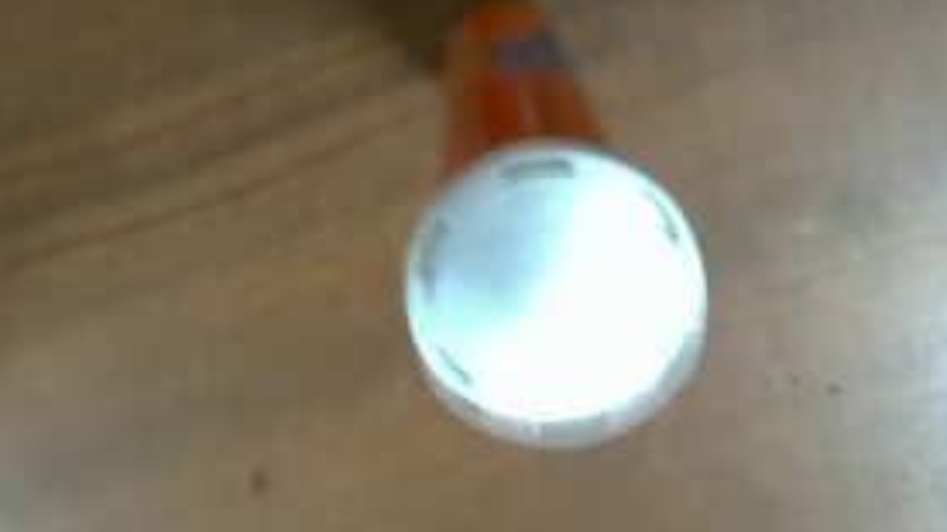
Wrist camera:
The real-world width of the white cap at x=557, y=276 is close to 3cm.
